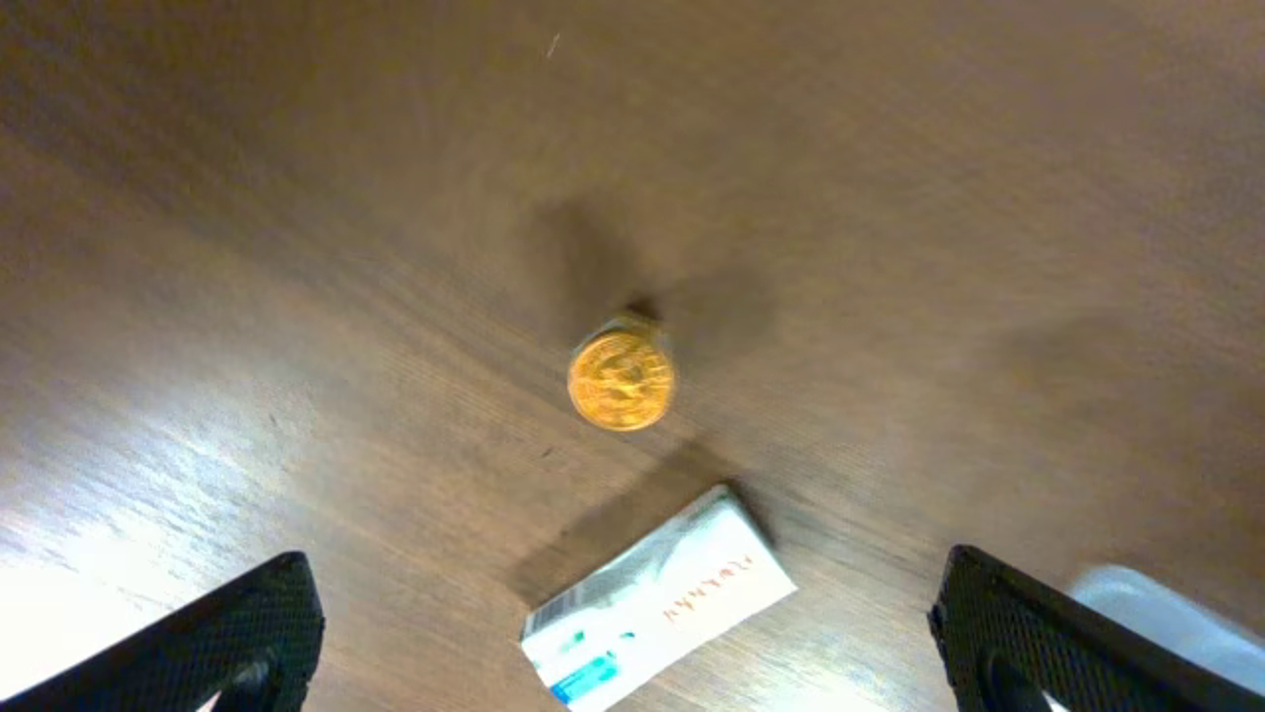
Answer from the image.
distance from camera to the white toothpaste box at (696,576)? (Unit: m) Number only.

0.283

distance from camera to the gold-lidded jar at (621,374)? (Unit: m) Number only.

0.246

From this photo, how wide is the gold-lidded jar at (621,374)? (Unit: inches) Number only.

1.6

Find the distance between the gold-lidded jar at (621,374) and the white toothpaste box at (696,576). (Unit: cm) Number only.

10.2

